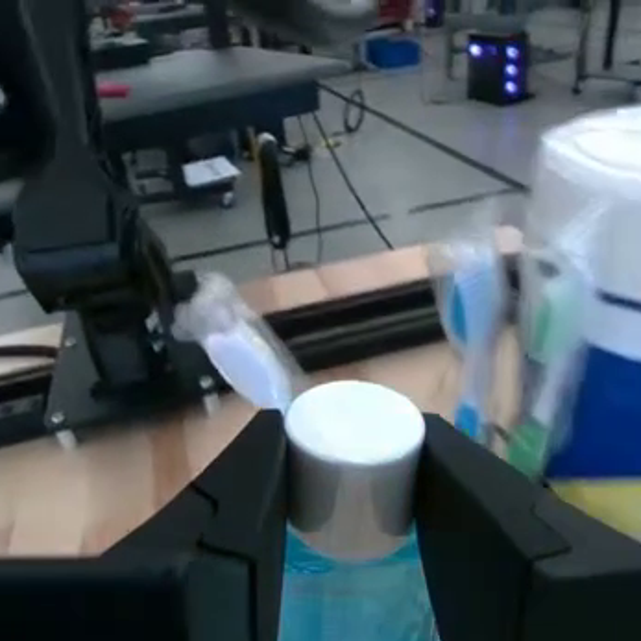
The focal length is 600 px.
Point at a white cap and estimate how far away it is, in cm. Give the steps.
Location: (351, 423)
Opposite edges: (354, 381), (354, 560)
Size in the image = 560 - 381 = 179 px
Physical size: about 2.8 cm
Distance from the camera = focal length * physical size / size in the image = 600 * 2.8 / 179 = 9.4 cm
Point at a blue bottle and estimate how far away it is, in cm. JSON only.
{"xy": [355, 612], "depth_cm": 9.9}
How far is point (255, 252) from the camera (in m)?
2.77
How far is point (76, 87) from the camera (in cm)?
36.6
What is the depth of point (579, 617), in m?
0.05
